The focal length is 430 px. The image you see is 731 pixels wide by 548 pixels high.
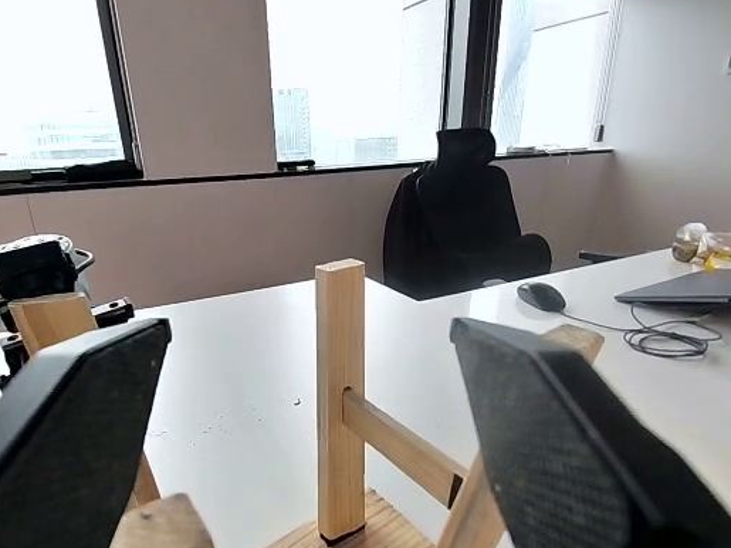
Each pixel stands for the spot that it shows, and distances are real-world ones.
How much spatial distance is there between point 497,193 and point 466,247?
0.894ft

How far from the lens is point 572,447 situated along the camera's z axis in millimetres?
63

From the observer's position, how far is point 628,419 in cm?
6.4

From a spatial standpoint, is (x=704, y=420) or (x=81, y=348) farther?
(x=704, y=420)

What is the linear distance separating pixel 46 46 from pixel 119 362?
1590 millimetres

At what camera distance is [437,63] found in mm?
1936

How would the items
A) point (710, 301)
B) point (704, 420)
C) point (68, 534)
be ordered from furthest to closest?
point (710, 301)
point (704, 420)
point (68, 534)

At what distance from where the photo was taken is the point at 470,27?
6.252 ft

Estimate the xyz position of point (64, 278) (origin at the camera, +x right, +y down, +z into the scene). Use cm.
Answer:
(-17.9, 0.3, 24.2)

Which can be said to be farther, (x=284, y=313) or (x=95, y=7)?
(x=95, y=7)

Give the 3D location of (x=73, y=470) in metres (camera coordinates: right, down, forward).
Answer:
(-0.045, 0.030, 0.061)

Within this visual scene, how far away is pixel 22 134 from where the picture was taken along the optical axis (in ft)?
4.071

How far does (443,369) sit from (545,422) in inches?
22.52

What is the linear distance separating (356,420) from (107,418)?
216 millimetres

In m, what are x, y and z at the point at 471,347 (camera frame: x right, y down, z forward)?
(0.023, 0.016, 0.094)

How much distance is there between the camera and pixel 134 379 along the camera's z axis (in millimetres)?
79

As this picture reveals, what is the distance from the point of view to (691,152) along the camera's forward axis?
82.27 inches

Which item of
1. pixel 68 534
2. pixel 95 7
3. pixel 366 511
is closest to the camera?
pixel 68 534

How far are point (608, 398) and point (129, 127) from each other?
1541 mm

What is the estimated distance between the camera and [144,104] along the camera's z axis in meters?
1.281

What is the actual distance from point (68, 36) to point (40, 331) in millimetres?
1434

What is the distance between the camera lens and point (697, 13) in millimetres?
2006
